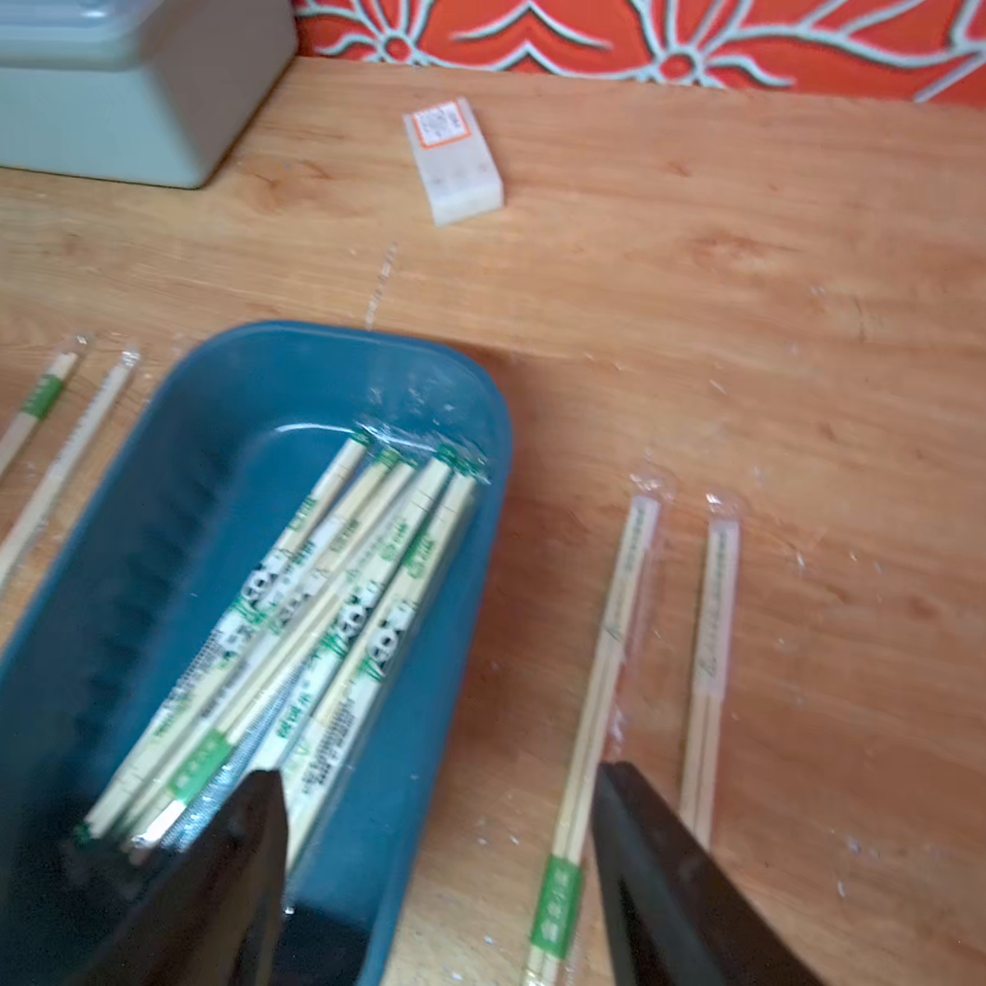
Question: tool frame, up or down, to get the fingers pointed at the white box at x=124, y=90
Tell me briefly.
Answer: Go up.

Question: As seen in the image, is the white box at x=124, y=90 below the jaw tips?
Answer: No.

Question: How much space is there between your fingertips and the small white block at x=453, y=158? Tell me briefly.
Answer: Looks like 382 millimeters.

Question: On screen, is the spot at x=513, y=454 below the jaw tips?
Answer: No.

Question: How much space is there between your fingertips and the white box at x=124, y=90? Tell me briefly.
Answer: Looks like 436 millimeters.

